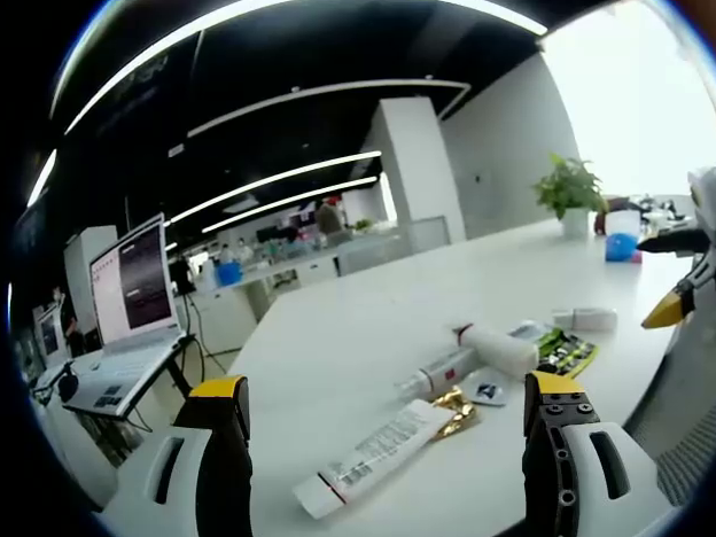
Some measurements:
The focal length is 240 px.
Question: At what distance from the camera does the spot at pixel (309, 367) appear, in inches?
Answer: 16.8 in.

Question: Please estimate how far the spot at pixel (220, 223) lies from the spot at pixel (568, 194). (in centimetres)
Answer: 580.5 cm.

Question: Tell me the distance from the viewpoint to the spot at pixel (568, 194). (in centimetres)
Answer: 66.9 cm.

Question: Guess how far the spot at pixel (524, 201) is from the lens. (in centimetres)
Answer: 224.1 cm.

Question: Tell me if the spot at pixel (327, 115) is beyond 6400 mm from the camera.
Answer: Nope.

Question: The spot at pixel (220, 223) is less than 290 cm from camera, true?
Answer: Nope.

